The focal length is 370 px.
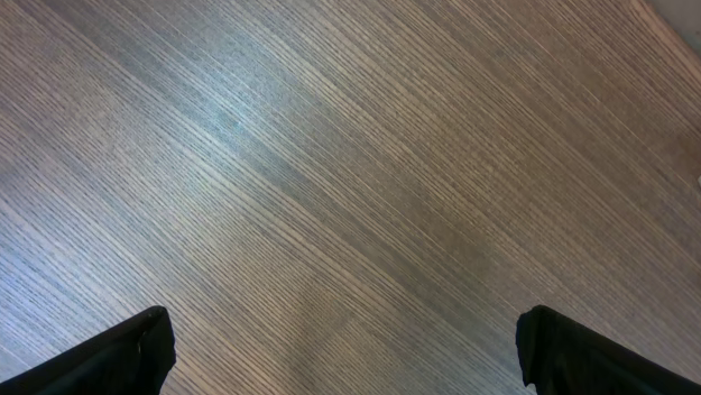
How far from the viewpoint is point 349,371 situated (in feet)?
0.744

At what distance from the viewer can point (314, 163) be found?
0.743 ft

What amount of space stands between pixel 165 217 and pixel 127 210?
2.3 centimetres

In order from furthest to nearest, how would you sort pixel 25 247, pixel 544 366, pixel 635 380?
pixel 25 247 > pixel 544 366 > pixel 635 380

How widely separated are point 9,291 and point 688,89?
0.450 metres

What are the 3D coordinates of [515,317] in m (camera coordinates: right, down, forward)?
(0.108, 0.078, 0.236)

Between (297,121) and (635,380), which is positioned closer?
(635,380)

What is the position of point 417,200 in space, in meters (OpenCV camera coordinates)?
(0.043, 0.002, 0.231)

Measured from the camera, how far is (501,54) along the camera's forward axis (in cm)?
23.6

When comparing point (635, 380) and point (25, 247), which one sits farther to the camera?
point (25, 247)

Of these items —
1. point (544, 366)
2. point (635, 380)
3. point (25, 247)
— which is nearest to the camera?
point (635, 380)

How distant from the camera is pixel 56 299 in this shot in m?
0.213

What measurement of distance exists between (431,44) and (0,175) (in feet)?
0.887

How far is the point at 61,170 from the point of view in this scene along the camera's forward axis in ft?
0.703

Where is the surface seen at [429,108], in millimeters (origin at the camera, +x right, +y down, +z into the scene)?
(50, -57, 232)

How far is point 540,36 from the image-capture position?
239mm

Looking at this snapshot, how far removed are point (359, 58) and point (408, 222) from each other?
108 mm

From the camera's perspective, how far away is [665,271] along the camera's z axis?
0.799ft

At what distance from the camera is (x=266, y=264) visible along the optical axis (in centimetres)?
22.3

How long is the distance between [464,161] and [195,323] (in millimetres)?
195

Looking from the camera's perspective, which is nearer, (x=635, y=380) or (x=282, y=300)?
(x=635, y=380)

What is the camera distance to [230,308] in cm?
22.1

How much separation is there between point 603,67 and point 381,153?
163 millimetres
